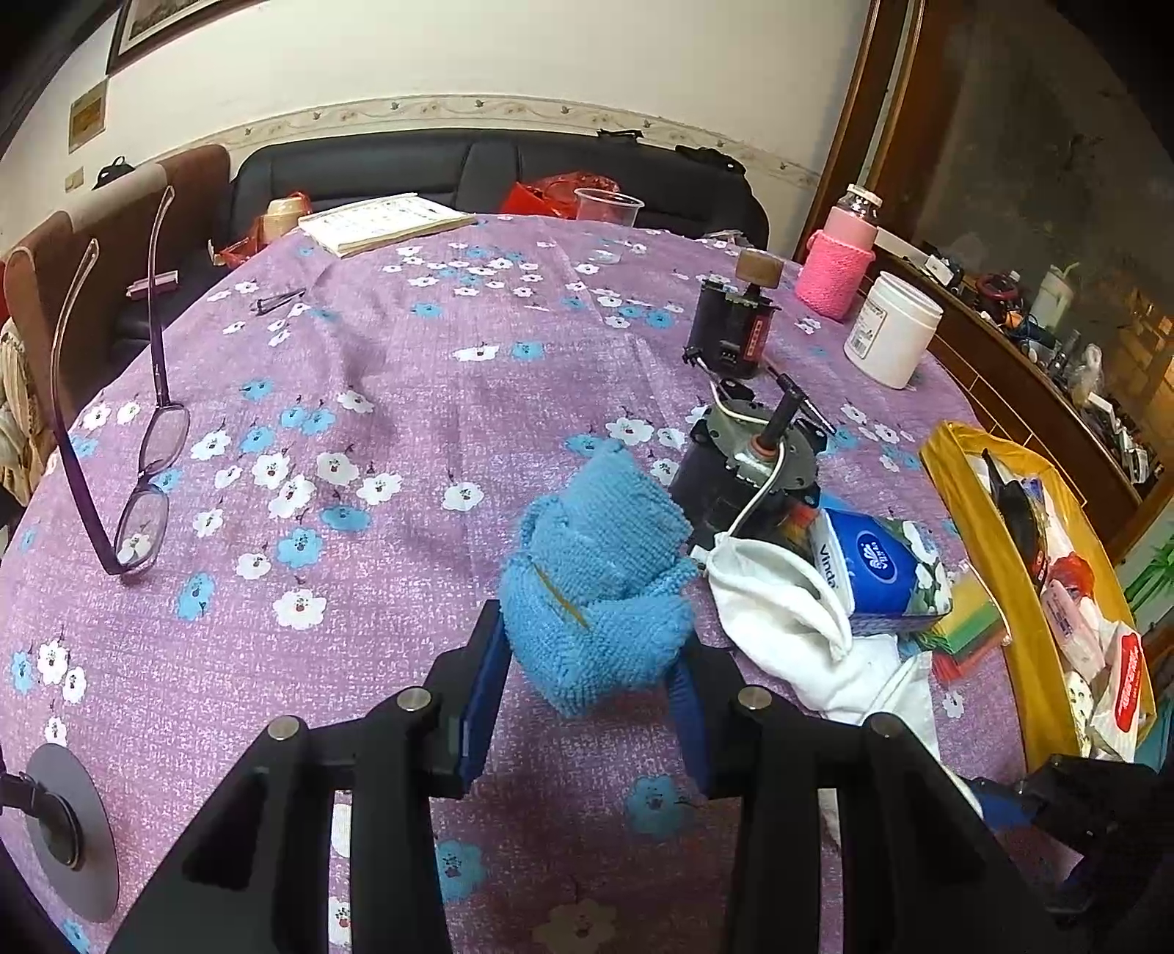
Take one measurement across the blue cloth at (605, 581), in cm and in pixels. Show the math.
True span ≈ 5.0 cm
Opposite edges: (521, 665), (680, 509)
Apparent span = √((680 - 521)² + (665 - 509)²) = 223 px
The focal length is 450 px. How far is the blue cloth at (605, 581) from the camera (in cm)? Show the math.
Distance = focal length · true span / apparent span = 450 · 5.0 / 223 = 10.1 cm
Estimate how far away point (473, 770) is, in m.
0.068
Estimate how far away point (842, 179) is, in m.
1.127
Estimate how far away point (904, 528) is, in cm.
17.8
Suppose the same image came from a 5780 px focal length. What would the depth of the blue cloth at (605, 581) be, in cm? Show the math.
Distance = focal length · true span / apparent span = 5780 · 5.0 / 223 = 129.6 cm
